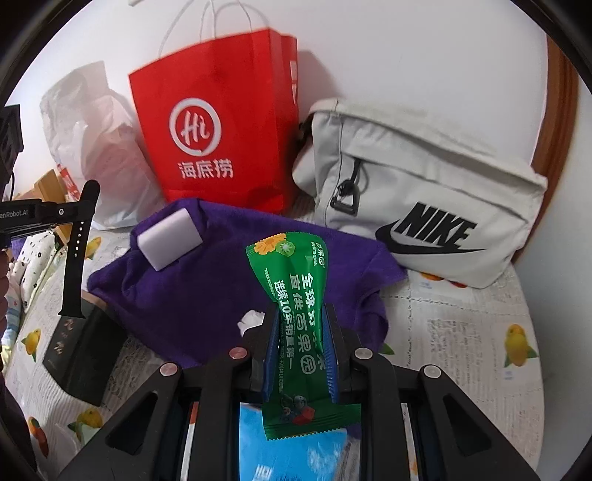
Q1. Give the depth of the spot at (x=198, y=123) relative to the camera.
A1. Approx. 24.2 centimeters

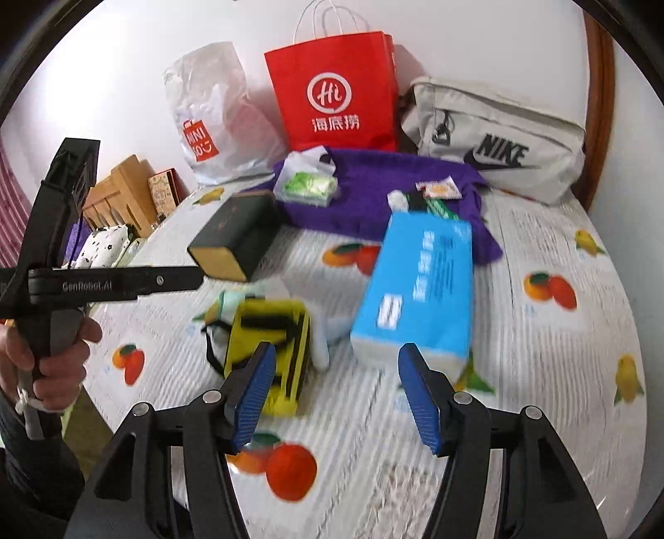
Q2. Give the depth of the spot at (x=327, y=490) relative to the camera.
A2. Approx. 15.0 centimeters

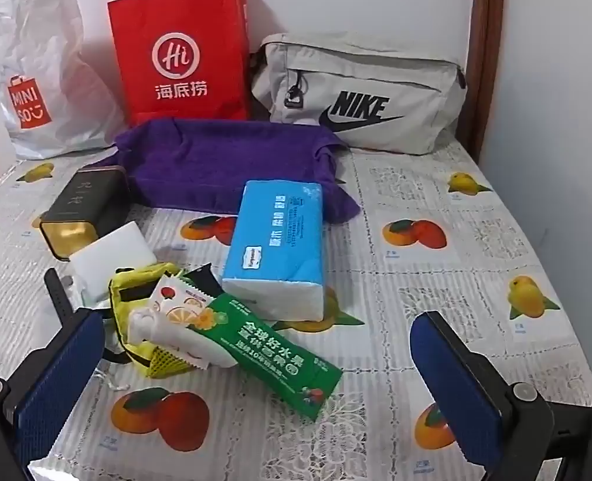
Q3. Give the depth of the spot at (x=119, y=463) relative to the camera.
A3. Approx. 21.8 centimeters

